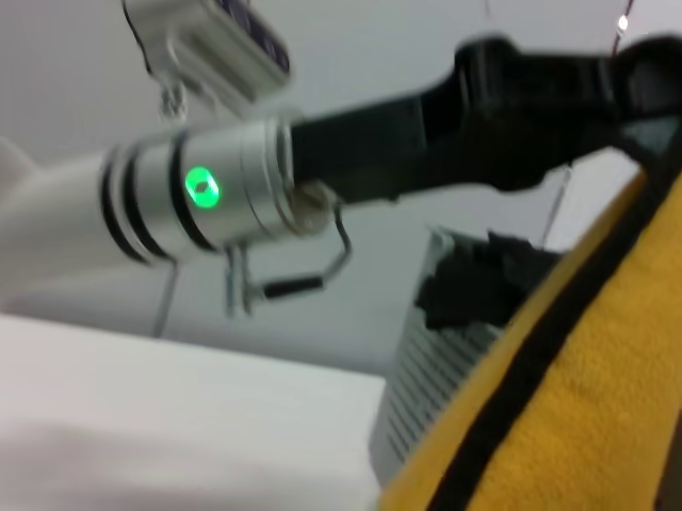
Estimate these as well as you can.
Of the two, the box @ (426, 372) and the spot at pixel (346, 435), which one is farther back?

spot at pixel (346, 435)

Of the two, the spot at pixel (171, 299) and the spot at pixel (67, 51), which one is farther back?

spot at pixel (171, 299)

Of the two, the spot at pixel (514, 274) and the spot at pixel (297, 101), which one is farther back?

spot at pixel (297, 101)

Of the two, the spot at pixel (507, 27) and the spot at pixel (76, 340), which one is farther back?

spot at pixel (507, 27)

Kindly provide the distance between the box @ (426, 372) and the spot at pixel (514, 274). (Unit: inches) Leave out the unit.

4.2

